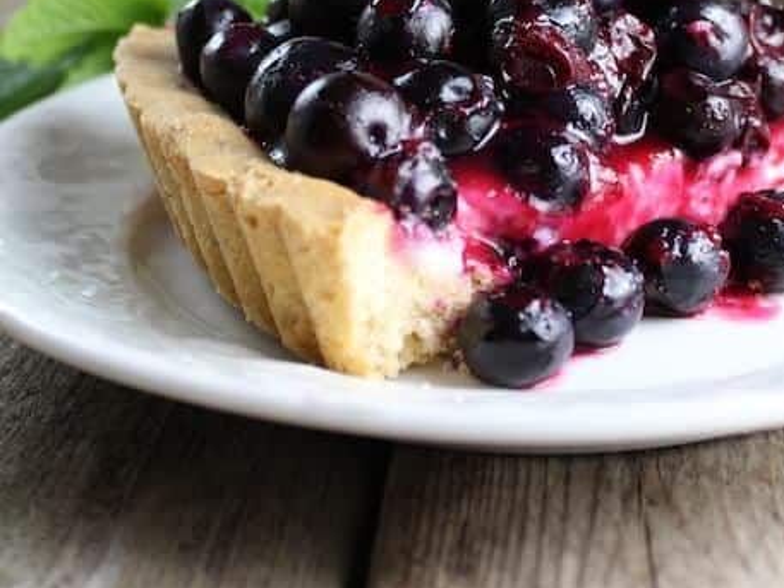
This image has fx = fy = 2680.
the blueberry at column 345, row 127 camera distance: 13 in
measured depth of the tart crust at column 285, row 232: 13 in
